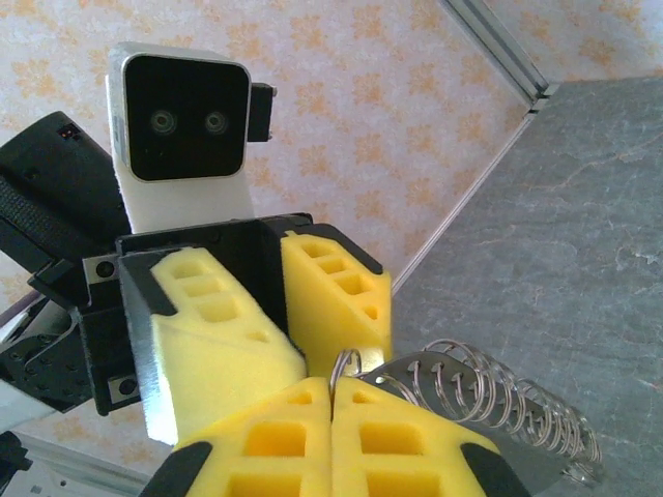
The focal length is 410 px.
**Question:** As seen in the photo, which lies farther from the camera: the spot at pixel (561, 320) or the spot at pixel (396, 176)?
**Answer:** spot at pixel (396, 176)

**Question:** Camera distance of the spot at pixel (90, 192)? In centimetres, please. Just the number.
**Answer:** 19.4

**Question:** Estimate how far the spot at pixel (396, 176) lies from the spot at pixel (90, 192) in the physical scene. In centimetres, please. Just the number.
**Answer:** 56.2

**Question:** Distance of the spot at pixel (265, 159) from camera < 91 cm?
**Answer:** yes

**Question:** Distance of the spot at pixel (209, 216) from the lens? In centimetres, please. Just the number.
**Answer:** 16.0

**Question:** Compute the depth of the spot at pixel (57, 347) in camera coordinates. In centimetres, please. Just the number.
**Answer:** 21.7

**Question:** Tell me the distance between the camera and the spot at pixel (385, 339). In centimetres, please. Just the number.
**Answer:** 10.9

